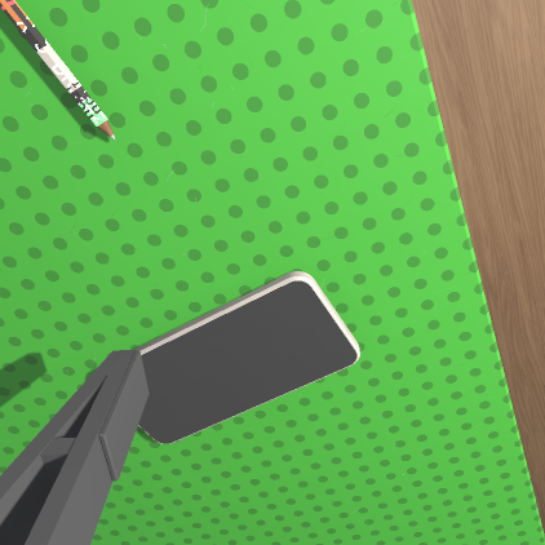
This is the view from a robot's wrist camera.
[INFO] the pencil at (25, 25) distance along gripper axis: 15.0cm.
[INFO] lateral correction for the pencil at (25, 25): Left: 12.7cm.
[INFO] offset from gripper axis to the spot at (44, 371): Left: 17.5cm / down: 14.7cm.
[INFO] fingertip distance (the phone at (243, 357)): 20.4cm.
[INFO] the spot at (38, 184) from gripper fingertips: 21.5cm.
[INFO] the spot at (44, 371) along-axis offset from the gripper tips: 15.8cm.
